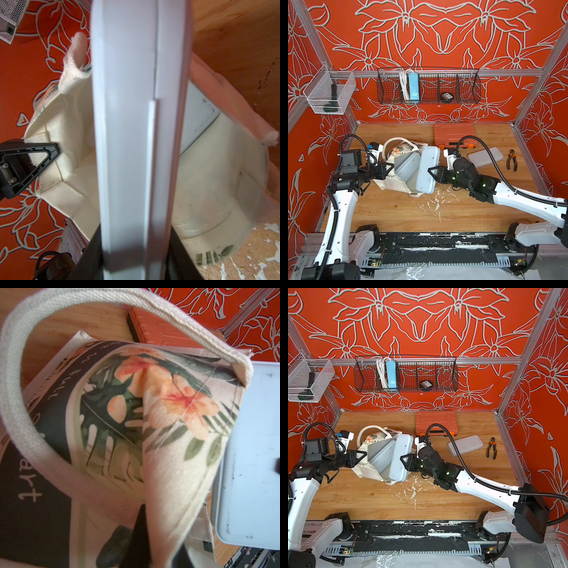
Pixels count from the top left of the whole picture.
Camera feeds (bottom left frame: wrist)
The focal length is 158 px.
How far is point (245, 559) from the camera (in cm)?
38.2
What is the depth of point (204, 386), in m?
0.109
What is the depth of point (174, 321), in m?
0.113
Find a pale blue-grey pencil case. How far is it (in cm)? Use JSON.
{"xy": [266, 445], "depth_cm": 16.9}
